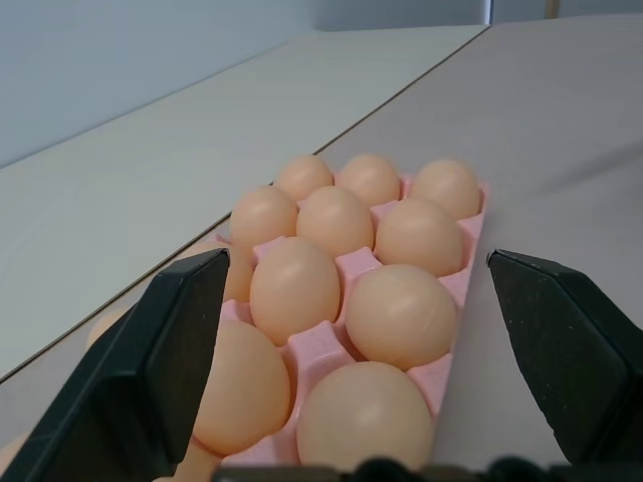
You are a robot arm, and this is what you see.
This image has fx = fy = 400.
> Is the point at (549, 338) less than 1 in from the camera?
no
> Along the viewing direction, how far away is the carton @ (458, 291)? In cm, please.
15.5
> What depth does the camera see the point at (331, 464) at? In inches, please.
4.1
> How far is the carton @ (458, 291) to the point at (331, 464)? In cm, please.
8.2
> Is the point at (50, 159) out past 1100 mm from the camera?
no
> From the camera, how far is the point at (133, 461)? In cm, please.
6.2
